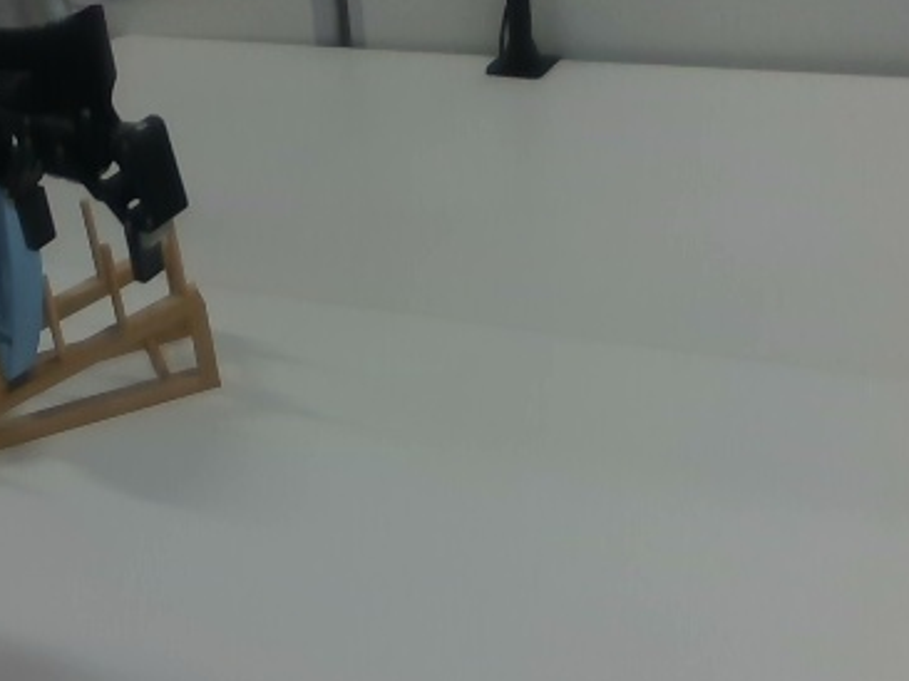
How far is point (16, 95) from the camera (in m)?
0.829
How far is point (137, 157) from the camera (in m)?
0.835
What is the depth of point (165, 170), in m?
0.854
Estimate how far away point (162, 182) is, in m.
0.865
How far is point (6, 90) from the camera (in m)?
0.831
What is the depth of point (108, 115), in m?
0.853
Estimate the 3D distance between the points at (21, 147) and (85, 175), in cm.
4.8
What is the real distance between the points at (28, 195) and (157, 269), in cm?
10.3
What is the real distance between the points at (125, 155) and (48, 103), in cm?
5.0
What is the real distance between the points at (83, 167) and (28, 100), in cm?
5.2
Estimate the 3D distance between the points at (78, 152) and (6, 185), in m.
0.081
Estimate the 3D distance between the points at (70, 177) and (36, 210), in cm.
6.6
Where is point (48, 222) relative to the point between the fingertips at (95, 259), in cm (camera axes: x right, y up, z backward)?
-3.3, 2.5, -2.0
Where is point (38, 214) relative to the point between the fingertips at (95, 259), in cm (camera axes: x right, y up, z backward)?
-3.7, 2.9, -1.1
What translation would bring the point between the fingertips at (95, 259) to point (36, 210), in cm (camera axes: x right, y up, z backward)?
-3.8, 3.2, -0.9
